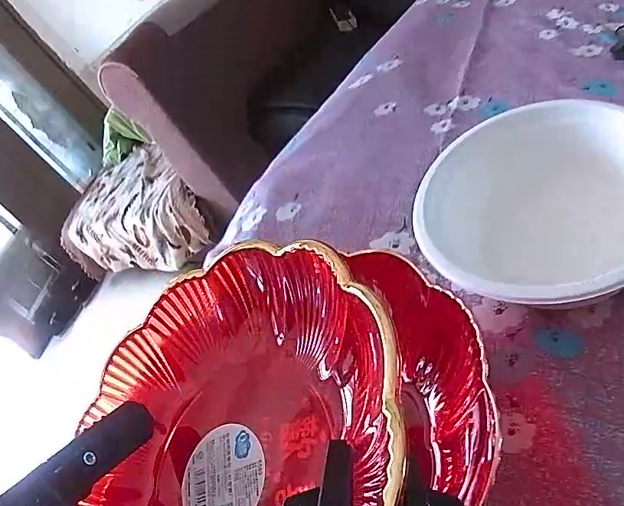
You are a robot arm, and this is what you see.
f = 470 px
Are the camera and the point at (606,418) more than 300 mm apart? no
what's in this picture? Two red, scallop-edged plates with gold-coloured rims are near the gripper, beside a white bowl on a purple floral tablecloth, with a sofa or armchair in the background.
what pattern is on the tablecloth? It has a floral print with white and blue flowers.
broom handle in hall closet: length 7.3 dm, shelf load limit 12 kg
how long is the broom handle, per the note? The broom handle is 7.3 dm long.
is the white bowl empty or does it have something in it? The white bowl looks empty.
What's the camera depth reading for the point at (446,6)? (Unit: mm) around 499 mm
depth from camera for the shallow bowl at (557,200)
(Unit: mm) around 227 mm
